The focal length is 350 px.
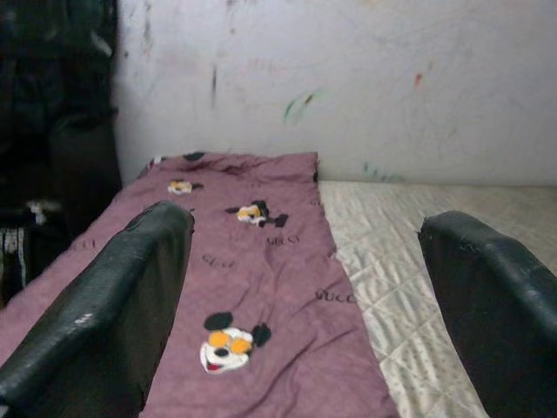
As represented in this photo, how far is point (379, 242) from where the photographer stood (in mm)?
975

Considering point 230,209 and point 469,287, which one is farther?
point 230,209

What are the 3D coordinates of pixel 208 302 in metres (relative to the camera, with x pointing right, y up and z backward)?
(-0.143, -0.195, -0.723)

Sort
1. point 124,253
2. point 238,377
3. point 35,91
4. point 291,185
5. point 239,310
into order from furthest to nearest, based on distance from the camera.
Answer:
1. point 291,185
2. point 35,91
3. point 239,310
4. point 238,377
5. point 124,253

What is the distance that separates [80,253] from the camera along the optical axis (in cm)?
86.2

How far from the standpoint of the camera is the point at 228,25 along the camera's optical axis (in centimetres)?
122.4

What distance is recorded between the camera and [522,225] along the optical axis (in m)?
1.108

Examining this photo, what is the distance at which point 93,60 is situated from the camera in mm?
1059

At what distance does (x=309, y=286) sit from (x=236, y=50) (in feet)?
2.965

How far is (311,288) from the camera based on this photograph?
0.754 metres

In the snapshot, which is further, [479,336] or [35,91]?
[35,91]

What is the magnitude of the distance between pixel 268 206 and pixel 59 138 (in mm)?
656

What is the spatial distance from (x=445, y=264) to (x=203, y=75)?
1.337 m

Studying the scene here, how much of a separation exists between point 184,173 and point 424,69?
94.5cm

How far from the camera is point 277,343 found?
62.6 cm

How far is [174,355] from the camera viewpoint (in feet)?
1.974

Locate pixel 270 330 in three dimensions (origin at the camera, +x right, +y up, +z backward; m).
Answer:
(-0.016, -0.229, -0.657)

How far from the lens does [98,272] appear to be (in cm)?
6.3

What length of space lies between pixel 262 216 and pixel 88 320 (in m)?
0.999

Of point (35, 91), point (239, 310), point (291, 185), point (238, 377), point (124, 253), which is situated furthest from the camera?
point (291, 185)

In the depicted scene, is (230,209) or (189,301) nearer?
(189,301)

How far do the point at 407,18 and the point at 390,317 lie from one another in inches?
39.92

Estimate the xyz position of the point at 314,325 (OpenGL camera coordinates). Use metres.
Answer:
(0.067, -0.222, -0.665)
